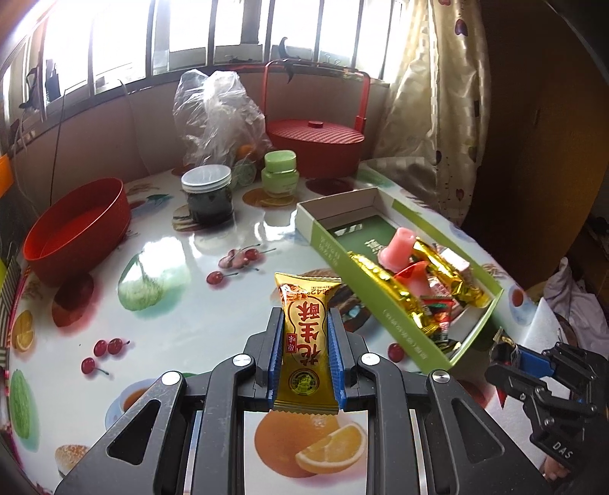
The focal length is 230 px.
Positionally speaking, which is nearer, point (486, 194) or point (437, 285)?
point (437, 285)

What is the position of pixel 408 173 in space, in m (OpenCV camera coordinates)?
(0.320, -0.249, 0.624)

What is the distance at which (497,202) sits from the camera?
2.209 ft

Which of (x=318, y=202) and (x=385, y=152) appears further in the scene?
(x=385, y=152)

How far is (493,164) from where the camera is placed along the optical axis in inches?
23.13

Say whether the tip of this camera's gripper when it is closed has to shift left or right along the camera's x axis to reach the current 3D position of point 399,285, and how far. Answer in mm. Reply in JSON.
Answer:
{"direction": "right", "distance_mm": 89}

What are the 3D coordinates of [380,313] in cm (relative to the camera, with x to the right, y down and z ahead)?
(7.4, 5.4, 20.7)

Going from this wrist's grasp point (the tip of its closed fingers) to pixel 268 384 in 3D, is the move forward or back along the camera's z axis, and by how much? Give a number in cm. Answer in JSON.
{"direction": "back", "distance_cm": 5.8}

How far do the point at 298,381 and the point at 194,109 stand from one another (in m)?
0.417

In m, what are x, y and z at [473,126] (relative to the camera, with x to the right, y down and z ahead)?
(0.524, -0.397, 0.490)

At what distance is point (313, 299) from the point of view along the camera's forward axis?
4.71 inches

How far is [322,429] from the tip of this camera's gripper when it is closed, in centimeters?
9.7

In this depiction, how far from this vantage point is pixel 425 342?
16.3 centimetres

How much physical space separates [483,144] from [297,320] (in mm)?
802

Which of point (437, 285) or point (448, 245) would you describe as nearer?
point (437, 285)

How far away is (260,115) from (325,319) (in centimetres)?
38.2

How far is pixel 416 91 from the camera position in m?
0.566

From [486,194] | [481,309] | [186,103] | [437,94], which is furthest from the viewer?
[486,194]

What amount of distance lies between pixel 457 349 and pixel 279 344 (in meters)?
0.177

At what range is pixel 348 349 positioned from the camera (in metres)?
0.085

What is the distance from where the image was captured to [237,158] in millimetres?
367

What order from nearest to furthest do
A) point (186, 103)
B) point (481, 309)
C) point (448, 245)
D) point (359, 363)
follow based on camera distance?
point (359, 363)
point (481, 309)
point (448, 245)
point (186, 103)

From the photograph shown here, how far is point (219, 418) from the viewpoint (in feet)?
0.168

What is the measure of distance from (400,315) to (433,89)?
2.370 feet

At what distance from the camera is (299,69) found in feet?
1.505

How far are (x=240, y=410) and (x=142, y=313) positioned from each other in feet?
0.627

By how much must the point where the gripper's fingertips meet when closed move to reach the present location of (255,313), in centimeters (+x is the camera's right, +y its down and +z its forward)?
(-4.4, 1.9, 8.0)
